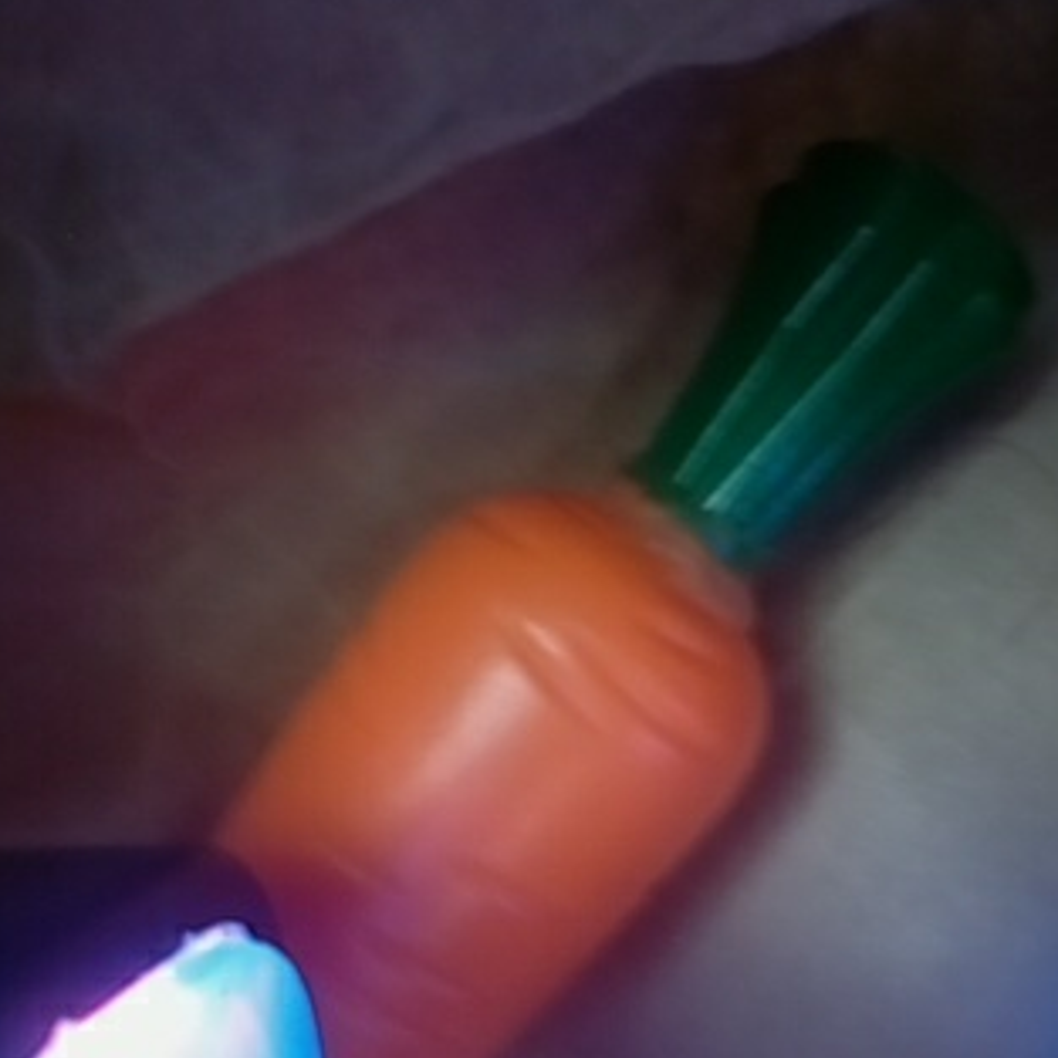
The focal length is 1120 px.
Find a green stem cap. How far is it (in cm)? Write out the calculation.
Location: (829, 346)
Edge pixels: (665, 502), (971, 196)
Size in pixels = sqrt((971 - 665)^2 + (502 - 196)^2) = 433 px
Actual size: about 3.1 cm
Depth = focal length * actual size / size in pixels = 1120 * 3.1 / 433 = 8.0 cm
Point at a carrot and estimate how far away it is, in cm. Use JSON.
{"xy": [525, 792], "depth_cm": 7.5}
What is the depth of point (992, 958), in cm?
8.4
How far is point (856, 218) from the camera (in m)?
0.080
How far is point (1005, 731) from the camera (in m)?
0.089
